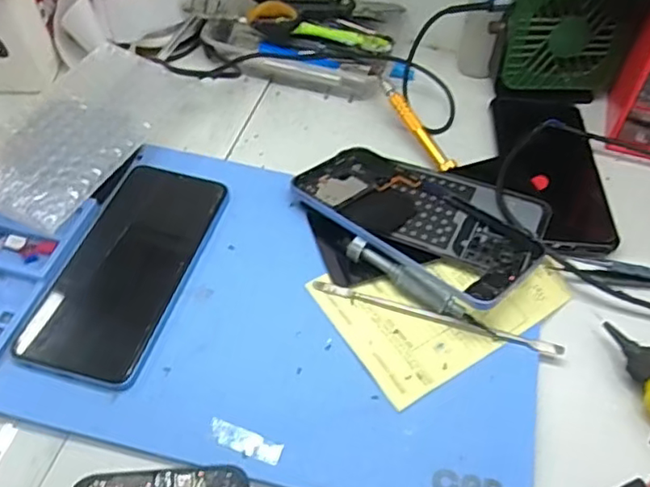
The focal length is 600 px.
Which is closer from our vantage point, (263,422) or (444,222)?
(263,422)

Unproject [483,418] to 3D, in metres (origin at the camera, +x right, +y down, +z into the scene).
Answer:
(0.091, 0.101, 0.341)

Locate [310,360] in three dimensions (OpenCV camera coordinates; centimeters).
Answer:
(-0.9, 7.1, 36.6)

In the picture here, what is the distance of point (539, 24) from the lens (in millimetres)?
477

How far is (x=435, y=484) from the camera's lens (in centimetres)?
31.9

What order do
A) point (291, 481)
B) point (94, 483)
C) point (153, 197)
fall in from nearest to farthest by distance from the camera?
1. point (94, 483)
2. point (291, 481)
3. point (153, 197)

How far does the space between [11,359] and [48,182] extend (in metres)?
0.110

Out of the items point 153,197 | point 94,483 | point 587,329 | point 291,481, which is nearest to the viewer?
point 94,483

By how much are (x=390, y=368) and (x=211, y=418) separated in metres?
0.107

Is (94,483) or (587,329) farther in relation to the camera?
(587,329)

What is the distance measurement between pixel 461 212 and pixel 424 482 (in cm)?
18.8

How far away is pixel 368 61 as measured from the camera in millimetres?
532

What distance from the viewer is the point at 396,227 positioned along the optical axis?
1.370 ft

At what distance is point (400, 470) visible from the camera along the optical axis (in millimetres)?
324

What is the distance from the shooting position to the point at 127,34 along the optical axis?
0.524 meters

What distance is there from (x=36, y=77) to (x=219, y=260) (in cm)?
25.1

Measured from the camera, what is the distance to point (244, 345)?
372mm

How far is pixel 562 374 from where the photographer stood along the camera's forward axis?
369 mm

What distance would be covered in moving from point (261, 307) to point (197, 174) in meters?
0.128

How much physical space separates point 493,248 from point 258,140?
8.38 inches

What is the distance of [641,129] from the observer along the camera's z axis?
49.3 cm

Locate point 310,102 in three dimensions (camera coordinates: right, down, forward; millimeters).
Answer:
(-12, -123, 525)

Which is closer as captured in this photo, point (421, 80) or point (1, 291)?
point (1, 291)
